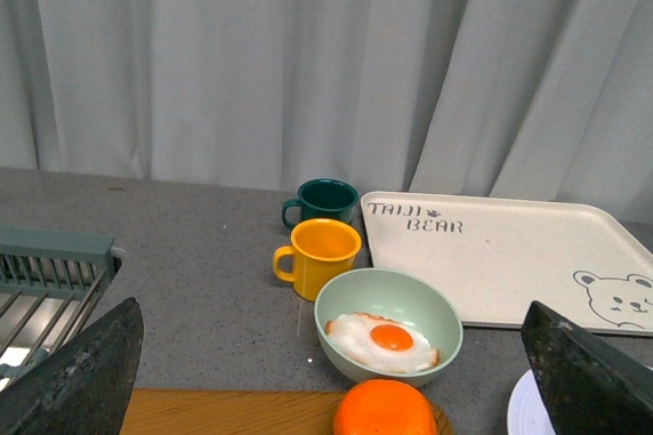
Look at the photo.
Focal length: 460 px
forward reach from the fingertips to the orange located at (385, 431)	12.1 centimetres.
lateral correction for the orange located at (385, 431)	5.7 centimetres to the right.
the orange located at (385, 431) vertical alignment error from the gripper axis, hand camera	20.6 centimetres down.
